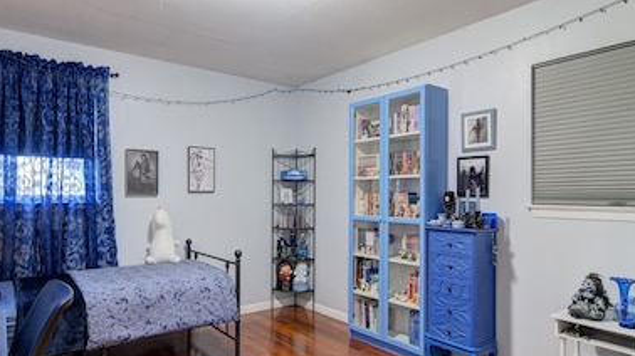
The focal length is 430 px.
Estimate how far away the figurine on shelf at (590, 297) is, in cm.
242.2
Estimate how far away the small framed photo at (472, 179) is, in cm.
318.0
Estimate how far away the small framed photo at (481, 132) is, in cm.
315.2
